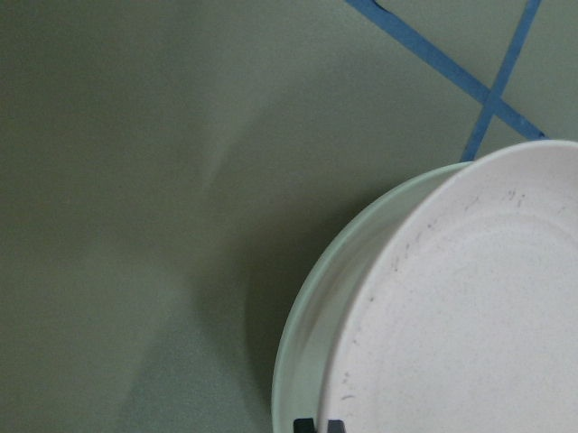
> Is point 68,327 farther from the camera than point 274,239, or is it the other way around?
point 274,239
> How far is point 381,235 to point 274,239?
2.0 inches
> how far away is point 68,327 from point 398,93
7.5 inches
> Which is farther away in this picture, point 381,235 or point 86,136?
point 381,235
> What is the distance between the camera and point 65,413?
7.1 inches
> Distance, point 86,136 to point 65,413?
4.7 inches
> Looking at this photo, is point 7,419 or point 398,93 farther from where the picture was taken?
point 398,93
